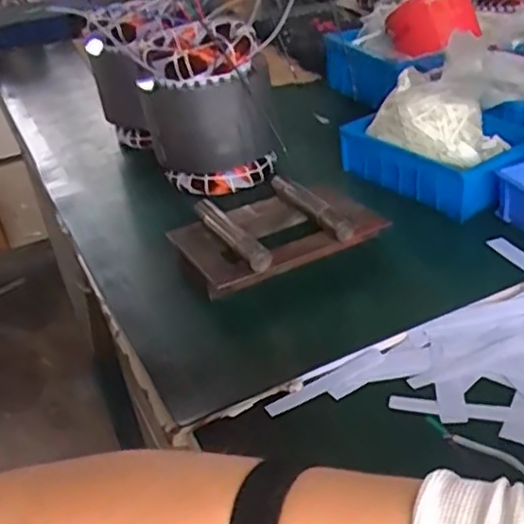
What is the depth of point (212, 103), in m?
0.77
